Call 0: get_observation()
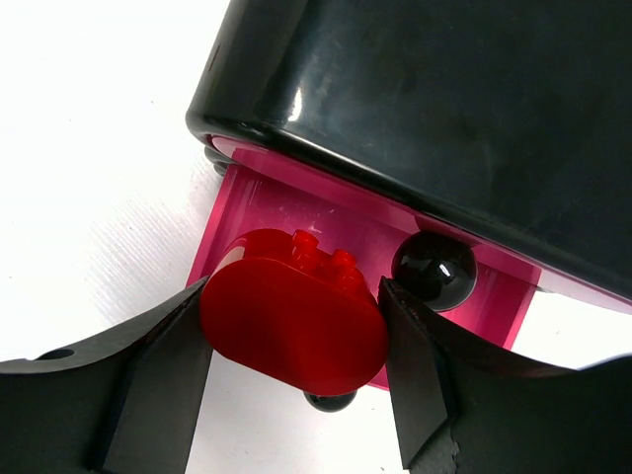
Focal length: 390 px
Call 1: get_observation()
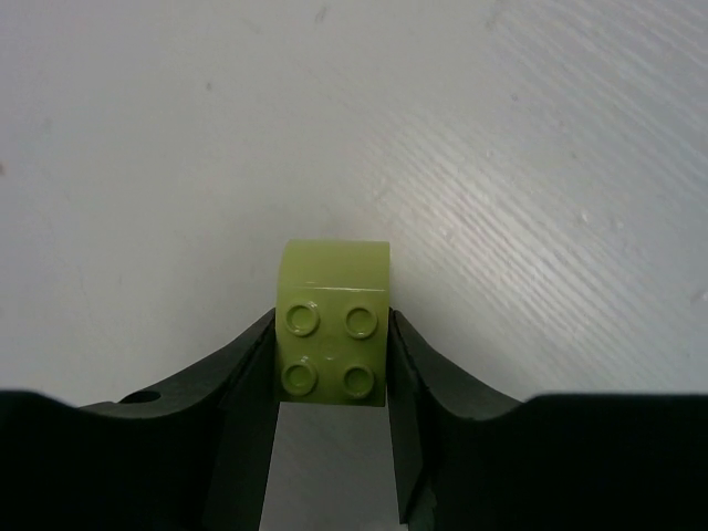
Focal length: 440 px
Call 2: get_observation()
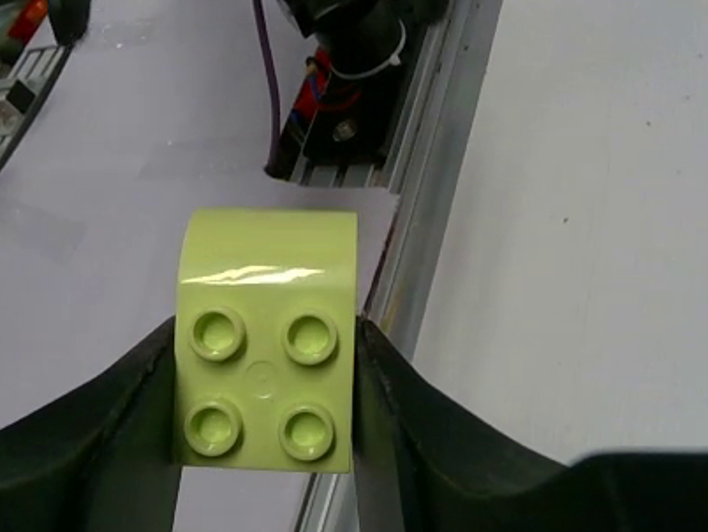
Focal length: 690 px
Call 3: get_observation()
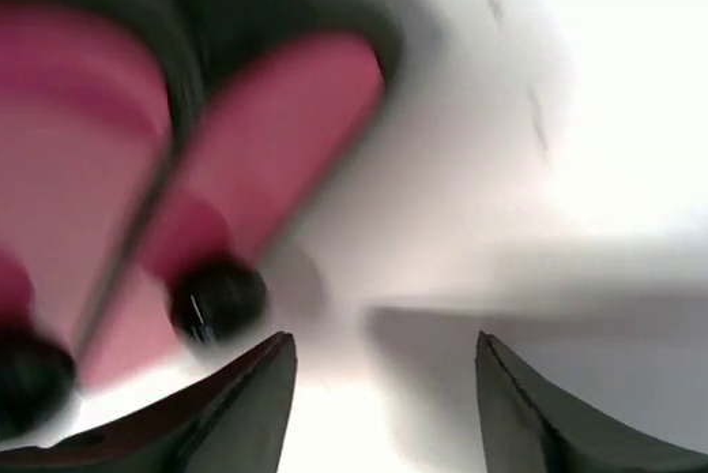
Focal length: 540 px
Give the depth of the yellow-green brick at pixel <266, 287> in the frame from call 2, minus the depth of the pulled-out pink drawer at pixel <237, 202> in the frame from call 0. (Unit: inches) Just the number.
-2.8
